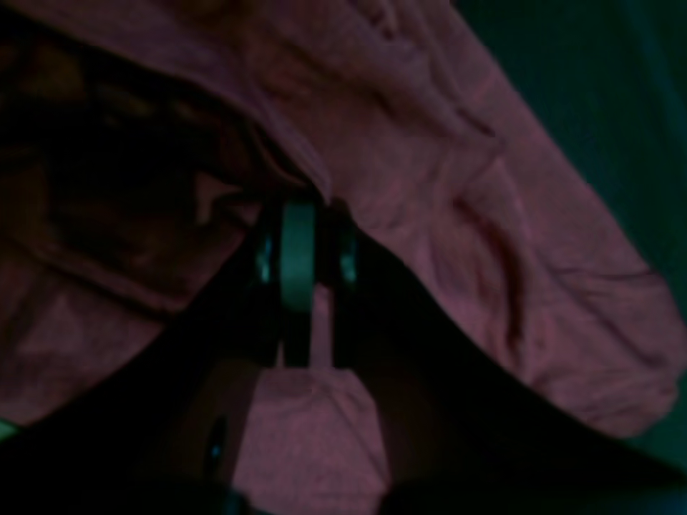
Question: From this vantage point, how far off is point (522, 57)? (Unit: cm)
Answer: The depth is 14.2cm.

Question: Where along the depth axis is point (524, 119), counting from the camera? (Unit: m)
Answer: Maybe 0.146m.

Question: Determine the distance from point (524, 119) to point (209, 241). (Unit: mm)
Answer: Approximately 118mm.

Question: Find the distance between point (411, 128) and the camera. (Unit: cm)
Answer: Roughly 11.4cm from the viewpoint.

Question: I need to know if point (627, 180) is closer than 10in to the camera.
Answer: yes

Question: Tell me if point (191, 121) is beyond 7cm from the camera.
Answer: yes

